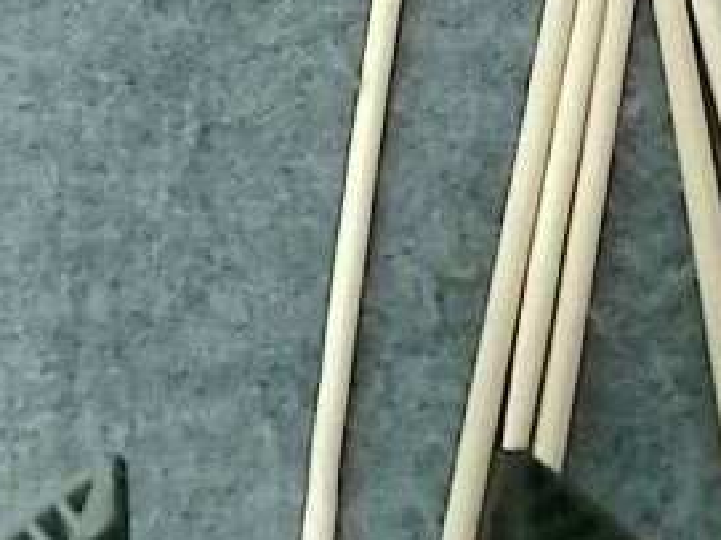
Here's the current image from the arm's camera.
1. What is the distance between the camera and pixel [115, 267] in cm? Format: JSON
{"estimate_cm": 23.6}
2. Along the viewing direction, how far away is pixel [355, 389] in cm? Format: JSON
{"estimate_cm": 22.7}
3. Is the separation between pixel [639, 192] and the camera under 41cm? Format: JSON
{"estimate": true}
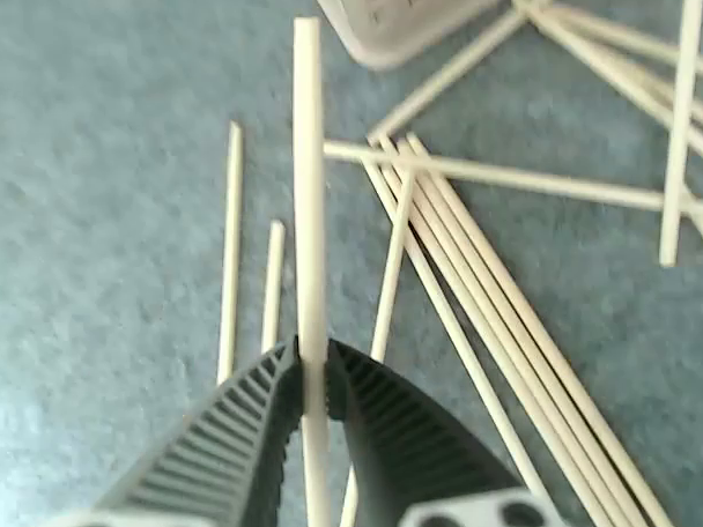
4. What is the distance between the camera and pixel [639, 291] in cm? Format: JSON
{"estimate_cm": 21.3}
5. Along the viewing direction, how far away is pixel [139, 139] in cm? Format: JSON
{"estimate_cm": 26.5}
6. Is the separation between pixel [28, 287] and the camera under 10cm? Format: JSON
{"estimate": false}
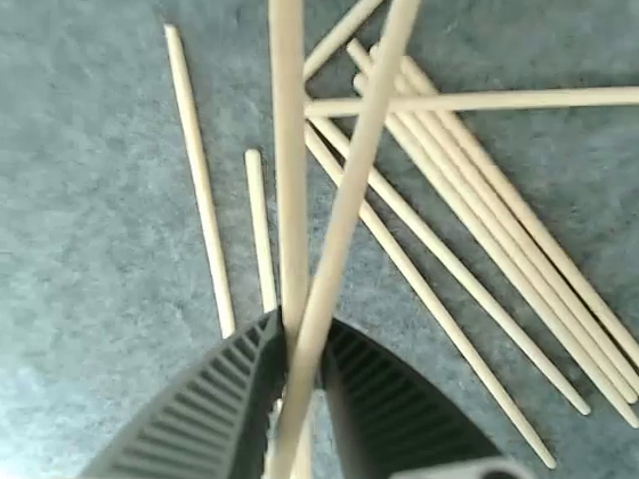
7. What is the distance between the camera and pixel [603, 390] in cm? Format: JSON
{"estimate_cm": 22.4}
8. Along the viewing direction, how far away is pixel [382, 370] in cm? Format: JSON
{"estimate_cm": 10.7}
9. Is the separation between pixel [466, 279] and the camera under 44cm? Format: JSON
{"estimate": true}
